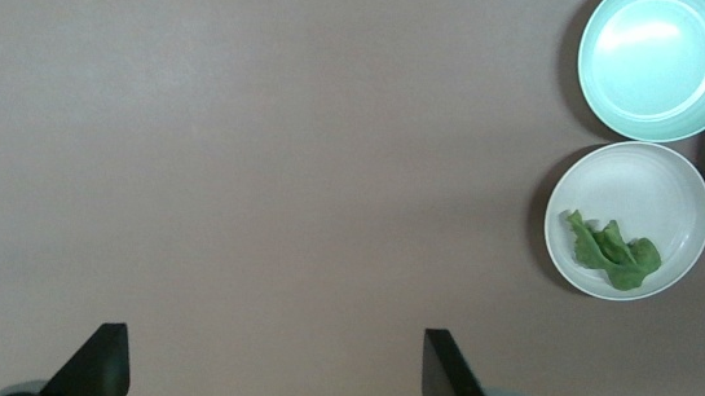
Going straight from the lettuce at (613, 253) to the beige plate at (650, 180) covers 10 centimeters.
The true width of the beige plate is 20 centimeters.
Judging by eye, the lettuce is 60 centimeters from the camera.
